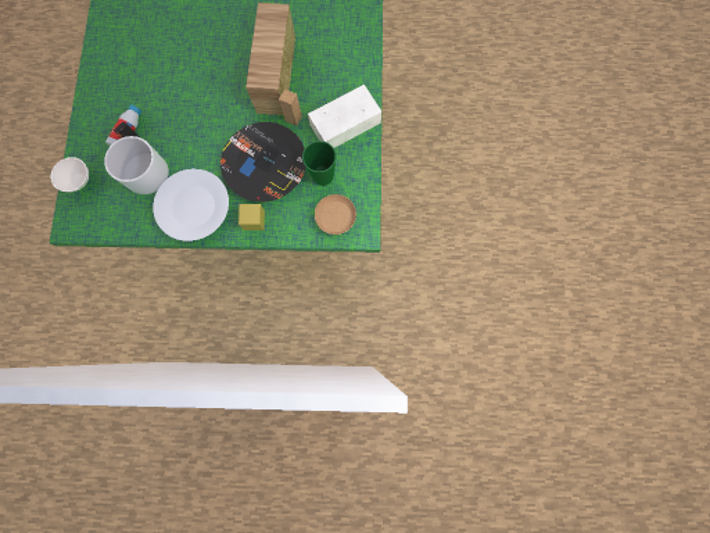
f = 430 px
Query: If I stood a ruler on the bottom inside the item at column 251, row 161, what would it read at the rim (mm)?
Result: approximately 16 millimetres
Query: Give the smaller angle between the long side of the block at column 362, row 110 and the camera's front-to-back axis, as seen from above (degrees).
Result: approximately 62 degrees
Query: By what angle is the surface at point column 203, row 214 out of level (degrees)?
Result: approximately 2 degrees
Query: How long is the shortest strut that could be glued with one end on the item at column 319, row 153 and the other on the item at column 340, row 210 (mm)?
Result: approximately 36 millimetres
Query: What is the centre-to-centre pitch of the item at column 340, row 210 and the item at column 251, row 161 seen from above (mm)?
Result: approximately 241 millimetres
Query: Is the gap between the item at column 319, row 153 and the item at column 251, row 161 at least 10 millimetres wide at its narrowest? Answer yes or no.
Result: yes
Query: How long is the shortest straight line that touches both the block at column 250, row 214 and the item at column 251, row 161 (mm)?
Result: approximately 18 millimetres
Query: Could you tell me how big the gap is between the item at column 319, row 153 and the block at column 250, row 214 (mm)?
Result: approximately 144 millimetres
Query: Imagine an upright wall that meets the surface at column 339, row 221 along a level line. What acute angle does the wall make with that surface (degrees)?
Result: approximately 89 degrees
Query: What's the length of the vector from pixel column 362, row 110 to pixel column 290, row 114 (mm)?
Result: approximately 188 millimetres
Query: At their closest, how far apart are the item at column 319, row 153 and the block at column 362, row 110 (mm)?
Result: approximately 33 millimetres
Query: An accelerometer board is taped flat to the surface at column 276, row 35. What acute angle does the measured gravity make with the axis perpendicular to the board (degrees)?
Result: approximately 1 degree
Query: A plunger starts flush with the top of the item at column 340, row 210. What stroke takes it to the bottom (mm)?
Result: approximately 19 millimetres
